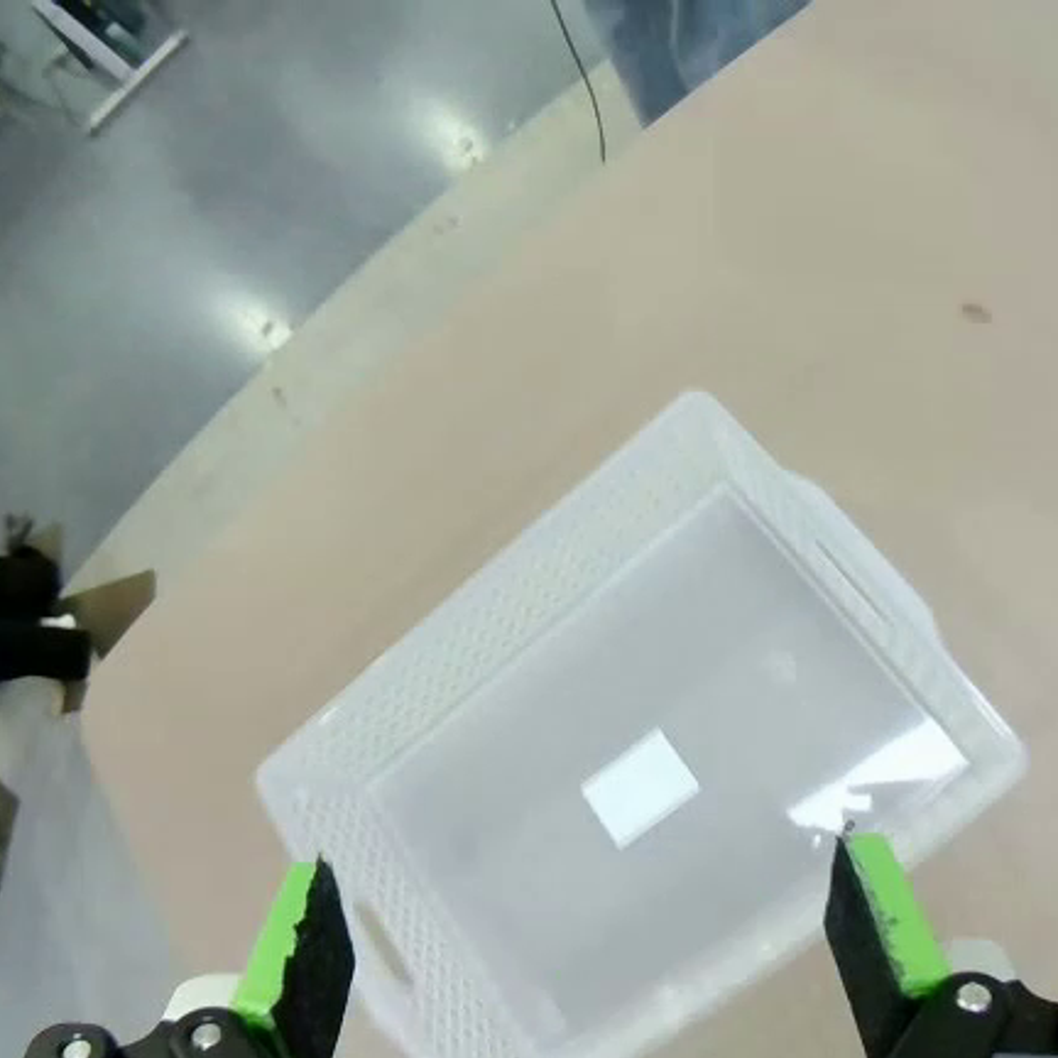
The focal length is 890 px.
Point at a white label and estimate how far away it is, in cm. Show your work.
Location: (650, 782)
Edge pixels: (597, 820), (680, 758)
Size in the image = √((680 - 597)² + (820 - 758)²) = 104 px
True size ≈ 5.1 cm
Distance = focal length × true size / size in the image = 890 × 5.1 / 104 = 43.6 cm
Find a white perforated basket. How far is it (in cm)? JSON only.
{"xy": [579, 794], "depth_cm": 43.5}
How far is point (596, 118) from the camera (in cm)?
159.1
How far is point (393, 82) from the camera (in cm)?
184.1
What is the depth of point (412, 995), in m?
0.388
